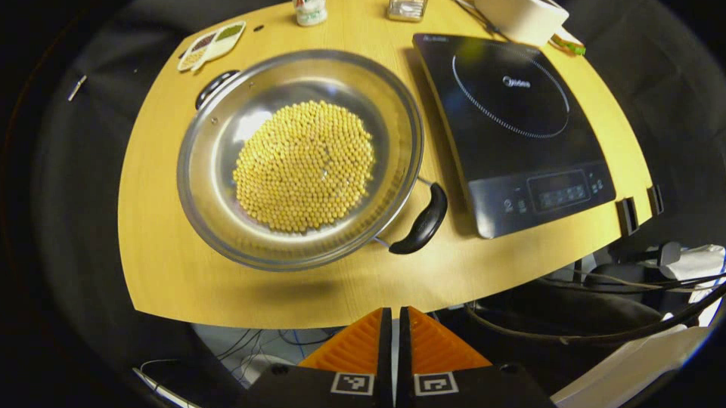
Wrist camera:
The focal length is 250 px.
Question: What's the extra depth of pixel (476,247) beyond pixel (429,204) (centimeters)?
Answer: 4.8

Question: Would you say pixel (400,66) or pixel (226,168) is farther from the camera?
Answer: pixel (400,66)

Question: Pixel (361,93) — depth (centimeters)?
Answer: 25.7

Question: Identify the one closer to the camera: pixel (237,134) or pixel (400,250).
Answer: pixel (400,250)

Question: Measure how far pixel (429,204) and pixel (237,134) are from each other. I need it in centimeters.
Answer: 24.4

Question: Please estimate how far pixel (400,66) lies from pixel (476,247). I need it in centimeters.
Answer: 31.3

